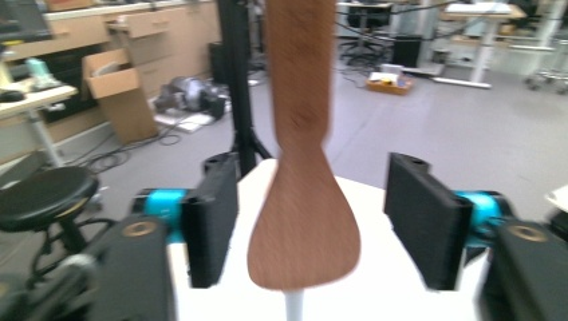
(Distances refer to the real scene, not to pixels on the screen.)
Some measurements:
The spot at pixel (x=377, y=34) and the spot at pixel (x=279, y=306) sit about 13.8 ft from each other.
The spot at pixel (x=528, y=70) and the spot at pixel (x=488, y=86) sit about 3.0 ft from each other.
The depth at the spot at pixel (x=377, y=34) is 12.9 ft.
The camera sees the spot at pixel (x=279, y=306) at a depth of 1.3 ft.
